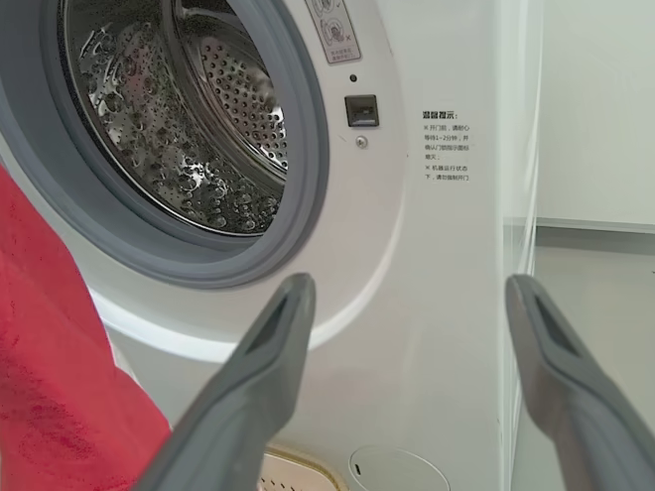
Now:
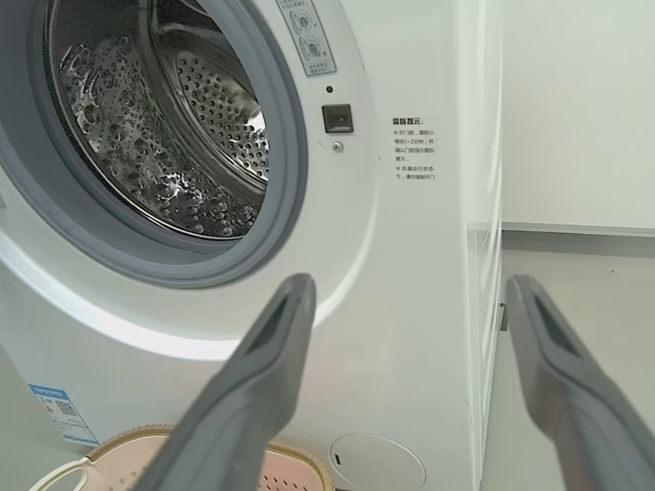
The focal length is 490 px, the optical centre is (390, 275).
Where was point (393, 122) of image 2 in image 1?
[423, 116]
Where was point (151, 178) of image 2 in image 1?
[173, 168]
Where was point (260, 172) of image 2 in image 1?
[285, 163]
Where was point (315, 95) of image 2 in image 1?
[337, 85]
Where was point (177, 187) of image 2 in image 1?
[200, 178]
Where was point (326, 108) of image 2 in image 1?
[349, 99]
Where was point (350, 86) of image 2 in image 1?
[376, 75]
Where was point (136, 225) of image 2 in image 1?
[154, 220]
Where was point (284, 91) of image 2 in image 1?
[303, 80]
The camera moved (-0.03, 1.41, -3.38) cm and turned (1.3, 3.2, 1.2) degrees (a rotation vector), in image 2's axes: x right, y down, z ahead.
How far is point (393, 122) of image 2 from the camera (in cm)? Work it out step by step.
Same point in image 1: (423, 116)
Lens distortion: small
With the camera's turn undone = (423, 116) rotated by (-1.3, -3.2, -1.2) degrees = (392, 128)
Disparity in y = 128 - 122 = 6 px, too small to triangulate
Estimated depth ≈ 33.6 cm
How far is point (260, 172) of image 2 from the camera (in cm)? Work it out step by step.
Same point in image 1: (285, 163)
Lens distortion: small
With the camera's turn undone = (285, 163) rotated by (-1.3, -3.2, -1.2) degrees = (254, 176)
Disparity in x = 254 - 260 = -6 px, too small to triangulate
Estimated depth ≈ 84.7 cm
